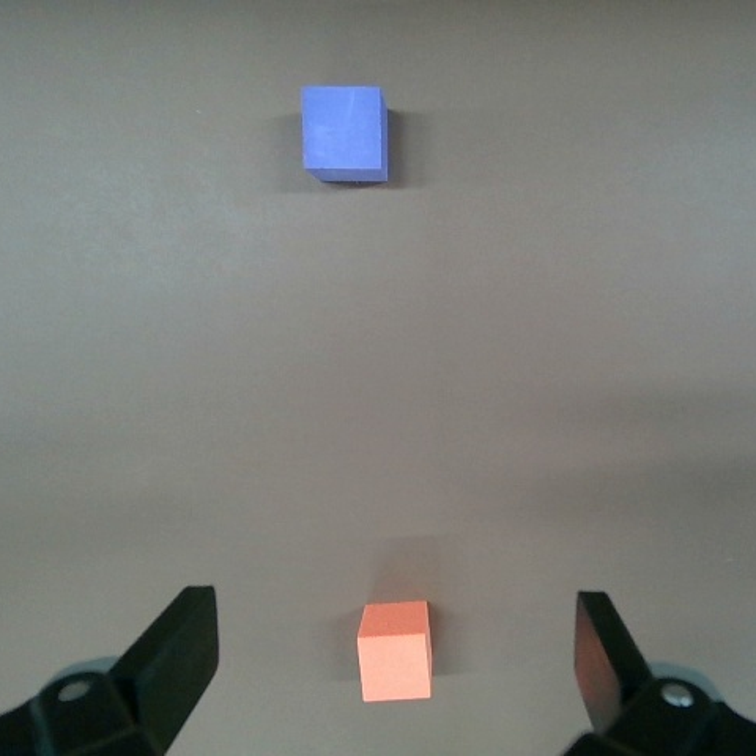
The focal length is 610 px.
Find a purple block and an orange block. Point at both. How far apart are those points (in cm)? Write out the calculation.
Purple block: at (344, 131), depth ~ 45.9 cm
Orange block: at (397, 651), depth ~ 53.5 cm
Difference across the image ~ 42.9 cm
Depth difference = 53.5 - 45.9 = 7.6 cm
Distance = sqrt(difference across the image**2 + depth difference**2) = sqrt(42.9**2 + 7.6**2) = 43.6 cm
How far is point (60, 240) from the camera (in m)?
0.526
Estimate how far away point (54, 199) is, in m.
0.520
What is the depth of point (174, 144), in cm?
51.3
